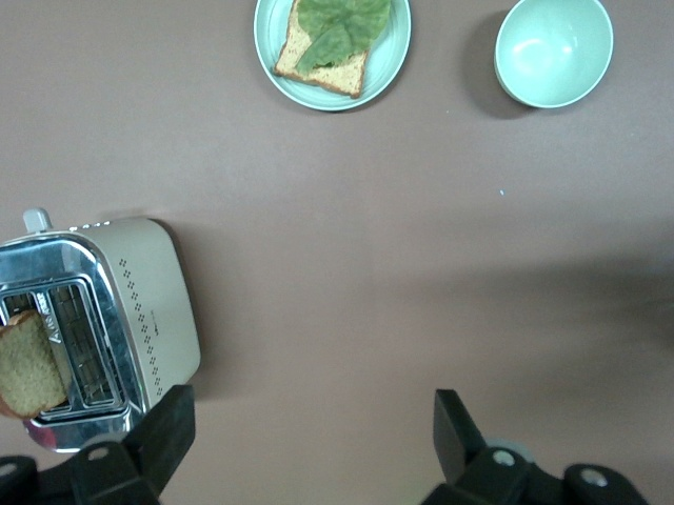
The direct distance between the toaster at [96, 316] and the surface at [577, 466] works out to forty-six centimetres.
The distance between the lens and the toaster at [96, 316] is forty-three centimetres.
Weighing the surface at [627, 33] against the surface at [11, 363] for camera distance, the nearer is the surface at [11, 363].
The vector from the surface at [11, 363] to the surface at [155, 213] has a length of twenty-five centimetres.
